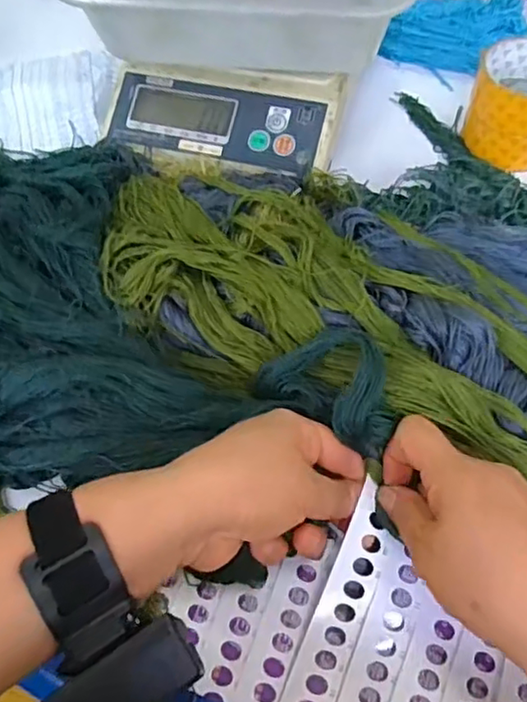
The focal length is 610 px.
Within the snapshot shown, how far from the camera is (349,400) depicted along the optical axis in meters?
0.353

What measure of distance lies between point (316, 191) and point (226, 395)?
19.9 centimetres

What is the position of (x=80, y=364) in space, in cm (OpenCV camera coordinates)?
(-11.1, 0.8, 37.5)

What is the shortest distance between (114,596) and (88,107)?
463 mm

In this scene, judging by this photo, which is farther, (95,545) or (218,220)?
(218,220)

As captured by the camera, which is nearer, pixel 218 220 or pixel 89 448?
pixel 89 448

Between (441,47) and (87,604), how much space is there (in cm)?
59.0

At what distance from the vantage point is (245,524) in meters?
0.303

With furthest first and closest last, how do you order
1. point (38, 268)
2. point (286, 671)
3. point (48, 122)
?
point (48, 122) → point (38, 268) → point (286, 671)

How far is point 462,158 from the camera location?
0.544 metres

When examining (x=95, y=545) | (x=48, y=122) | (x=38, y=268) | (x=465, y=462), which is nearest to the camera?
(x=95, y=545)

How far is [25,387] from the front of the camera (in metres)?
0.368

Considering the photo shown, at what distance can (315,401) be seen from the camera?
0.378 m

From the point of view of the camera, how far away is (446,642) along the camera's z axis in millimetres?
343

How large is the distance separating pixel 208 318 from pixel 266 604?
0.179 meters

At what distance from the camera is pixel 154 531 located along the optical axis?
28.0cm

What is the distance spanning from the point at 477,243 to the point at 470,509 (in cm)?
21.6

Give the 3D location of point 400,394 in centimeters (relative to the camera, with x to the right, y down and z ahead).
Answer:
(8.2, 2.6, 36.6)

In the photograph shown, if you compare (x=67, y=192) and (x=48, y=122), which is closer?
(x=67, y=192)

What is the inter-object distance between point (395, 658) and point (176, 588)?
130 millimetres

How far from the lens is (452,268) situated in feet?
1.345

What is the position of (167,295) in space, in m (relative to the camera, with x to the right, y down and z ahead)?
(-0.063, -0.037, 0.406)

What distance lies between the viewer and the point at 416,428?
0.336 m
